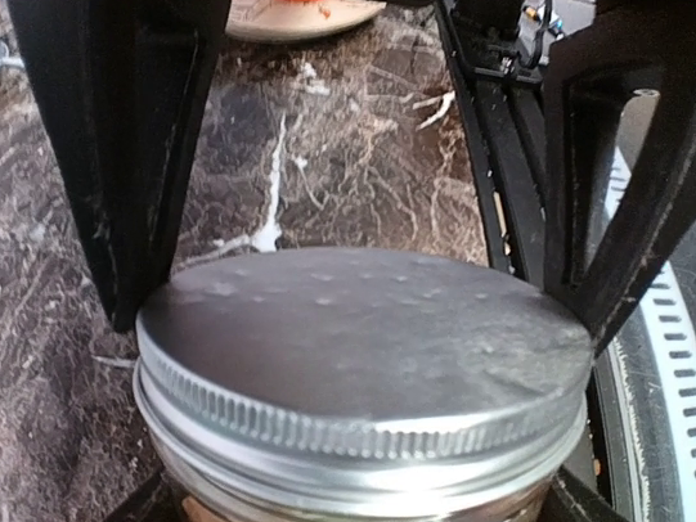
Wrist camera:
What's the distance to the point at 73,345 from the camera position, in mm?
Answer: 171 mm
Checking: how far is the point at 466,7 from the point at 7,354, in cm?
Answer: 42.5 cm
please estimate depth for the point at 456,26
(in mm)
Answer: 355 mm
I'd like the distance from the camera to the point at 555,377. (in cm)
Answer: 5.4 cm
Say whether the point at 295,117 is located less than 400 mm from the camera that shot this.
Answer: yep
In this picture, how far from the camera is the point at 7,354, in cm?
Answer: 16.3 cm
